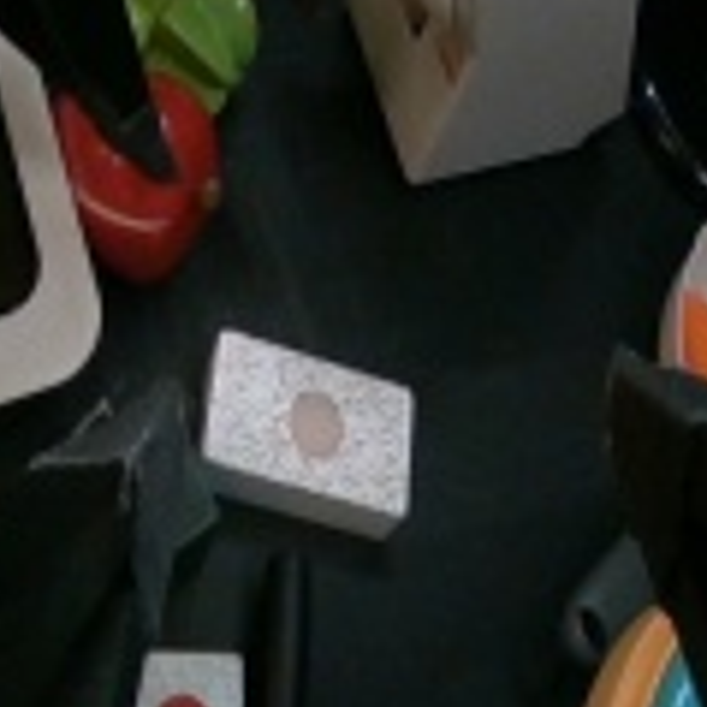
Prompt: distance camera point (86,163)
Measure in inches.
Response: 13.9 inches

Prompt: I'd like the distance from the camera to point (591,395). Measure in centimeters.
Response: 42.4 centimeters

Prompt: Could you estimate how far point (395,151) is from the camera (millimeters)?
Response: 437 millimeters

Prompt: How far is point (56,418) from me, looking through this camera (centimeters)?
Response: 34.5 centimeters

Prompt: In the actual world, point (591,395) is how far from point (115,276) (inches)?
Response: 8.4 inches

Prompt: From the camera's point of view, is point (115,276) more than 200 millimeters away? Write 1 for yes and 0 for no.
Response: 1

